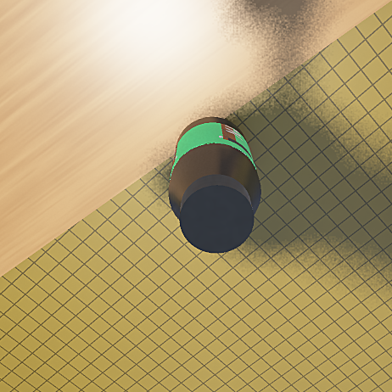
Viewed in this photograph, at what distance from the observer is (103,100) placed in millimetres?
270

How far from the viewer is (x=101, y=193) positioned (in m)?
0.29

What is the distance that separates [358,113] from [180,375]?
216mm

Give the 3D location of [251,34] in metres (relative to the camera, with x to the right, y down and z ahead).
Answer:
(0.030, -0.086, 0.256)

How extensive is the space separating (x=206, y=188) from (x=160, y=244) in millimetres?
126

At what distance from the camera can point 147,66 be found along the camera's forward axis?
263 millimetres

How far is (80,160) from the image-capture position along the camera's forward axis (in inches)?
11.15

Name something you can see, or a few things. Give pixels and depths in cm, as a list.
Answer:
- bottle (214, 185): 18.7 cm

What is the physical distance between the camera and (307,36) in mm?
256

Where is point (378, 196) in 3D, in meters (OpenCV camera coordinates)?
(0.112, 0.000, 0.292)

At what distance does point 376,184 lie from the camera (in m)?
0.29

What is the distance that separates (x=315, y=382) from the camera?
346 mm

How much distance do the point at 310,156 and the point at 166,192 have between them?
0.09 m

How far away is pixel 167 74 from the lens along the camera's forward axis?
0.26 meters

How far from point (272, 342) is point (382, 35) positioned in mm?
209
